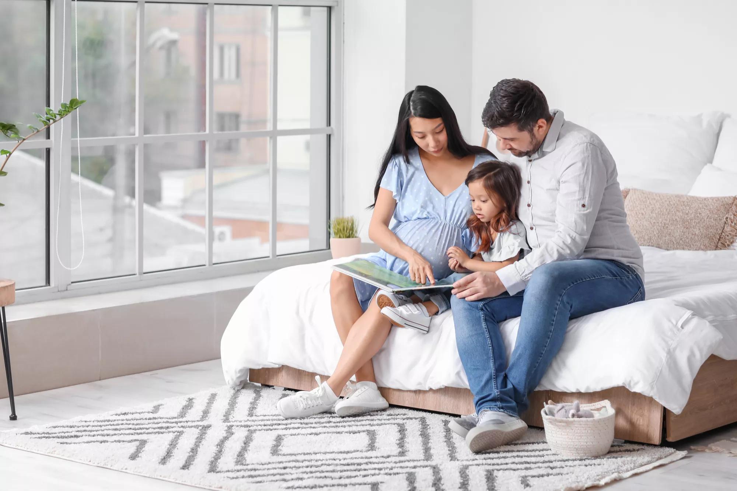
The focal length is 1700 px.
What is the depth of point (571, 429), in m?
4.55
